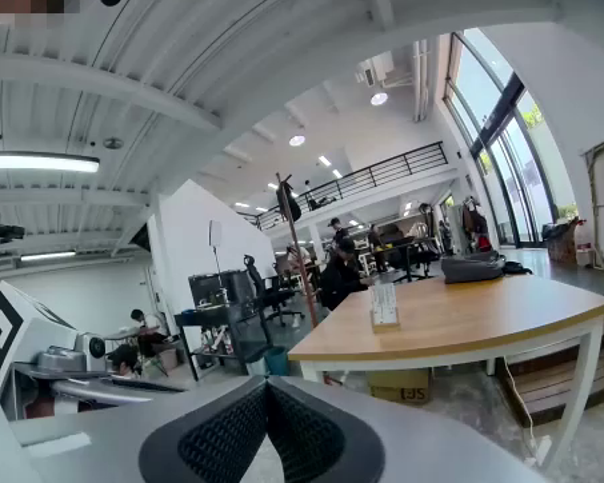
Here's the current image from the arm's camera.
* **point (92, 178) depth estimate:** 6.2 feet
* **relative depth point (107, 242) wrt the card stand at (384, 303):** 8.3 feet
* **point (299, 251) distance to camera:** 4.6 feet
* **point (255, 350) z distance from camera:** 5.9 feet
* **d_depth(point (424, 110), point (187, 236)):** 7.9 feet
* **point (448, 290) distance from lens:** 3.0 feet
